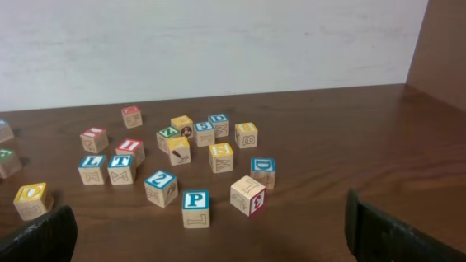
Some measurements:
- Would turning the camera right swing it away from or toward the yellow-faced cube seen at (34, 199)?
= away from
- Would the test x > width / 2 evaluate to true for the yellow-faced cube seen at (34, 199)?
= no
